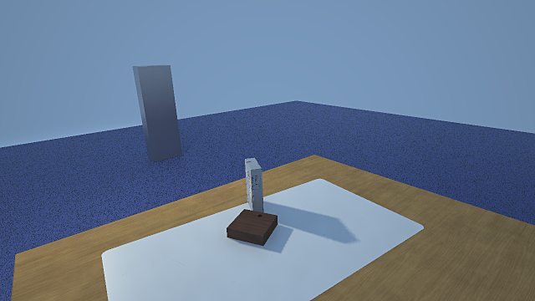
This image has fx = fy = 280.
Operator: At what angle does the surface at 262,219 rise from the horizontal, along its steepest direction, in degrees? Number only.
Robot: 2
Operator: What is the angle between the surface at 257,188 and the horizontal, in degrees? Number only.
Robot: 90
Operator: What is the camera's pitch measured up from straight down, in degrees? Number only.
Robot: 72
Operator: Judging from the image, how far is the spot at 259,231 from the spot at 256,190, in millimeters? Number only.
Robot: 100
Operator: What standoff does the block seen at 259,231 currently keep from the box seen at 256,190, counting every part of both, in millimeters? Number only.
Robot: 13
